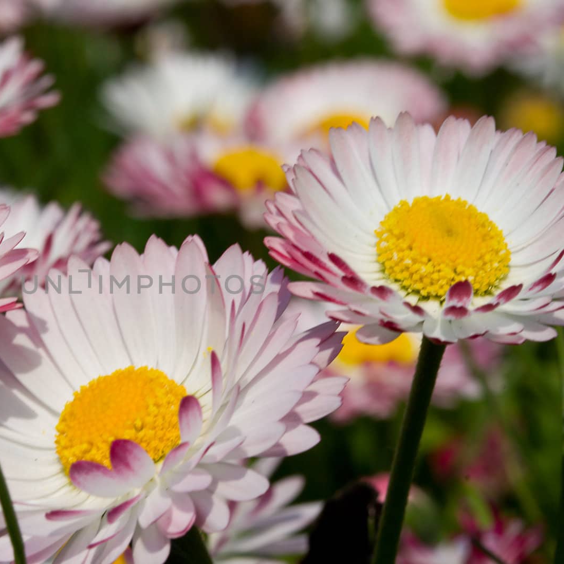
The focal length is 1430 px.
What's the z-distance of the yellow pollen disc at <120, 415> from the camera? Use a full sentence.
From the viewpoint of this photo, the yellow pollen disc at <120, 415> is 11.8 centimeters away.
